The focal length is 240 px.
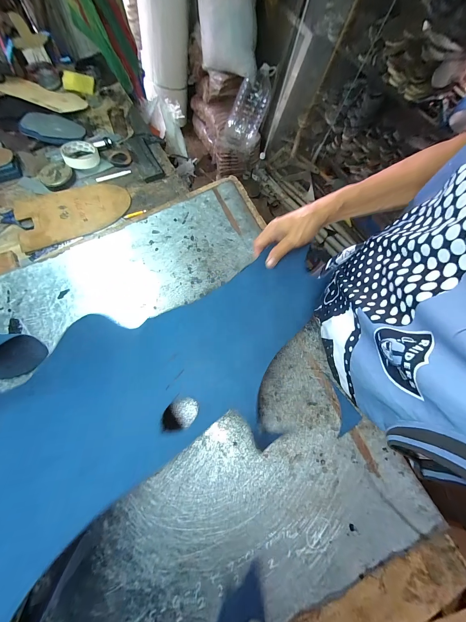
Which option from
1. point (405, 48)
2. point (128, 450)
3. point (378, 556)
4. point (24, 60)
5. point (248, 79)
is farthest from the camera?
point (248, 79)

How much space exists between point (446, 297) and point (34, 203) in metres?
0.805

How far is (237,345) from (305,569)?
350 mm

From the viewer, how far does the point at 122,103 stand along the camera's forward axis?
29.53 inches

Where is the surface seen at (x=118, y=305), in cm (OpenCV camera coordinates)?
(-23.8, -1.1, 50.5)

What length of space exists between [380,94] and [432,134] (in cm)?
32.9

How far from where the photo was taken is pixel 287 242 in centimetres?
40.8

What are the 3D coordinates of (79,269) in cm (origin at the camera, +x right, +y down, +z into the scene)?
(-33.4, -9.0, 52.8)

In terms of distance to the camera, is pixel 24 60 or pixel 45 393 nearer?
pixel 45 393

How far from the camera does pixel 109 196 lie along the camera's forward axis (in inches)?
23.94

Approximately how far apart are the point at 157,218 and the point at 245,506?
1.928 feet

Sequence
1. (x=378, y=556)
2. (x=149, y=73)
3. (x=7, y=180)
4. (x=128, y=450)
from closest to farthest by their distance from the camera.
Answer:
1. (x=128, y=450)
2. (x=378, y=556)
3. (x=7, y=180)
4. (x=149, y=73)

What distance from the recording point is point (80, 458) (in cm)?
32.4

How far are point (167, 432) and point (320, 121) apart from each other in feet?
6.238

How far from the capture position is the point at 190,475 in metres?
0.409

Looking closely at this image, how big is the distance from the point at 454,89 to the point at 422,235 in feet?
4.790

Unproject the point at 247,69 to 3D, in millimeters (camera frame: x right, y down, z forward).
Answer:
(83, -1377, 1386)

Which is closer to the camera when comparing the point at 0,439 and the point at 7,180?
the point at 0,439

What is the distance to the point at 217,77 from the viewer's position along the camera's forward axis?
147.7cm

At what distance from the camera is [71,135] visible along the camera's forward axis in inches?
27.33

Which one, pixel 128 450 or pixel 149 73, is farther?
pixel 149 73

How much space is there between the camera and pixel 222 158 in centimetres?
159.6

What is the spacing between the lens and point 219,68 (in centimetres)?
143.9
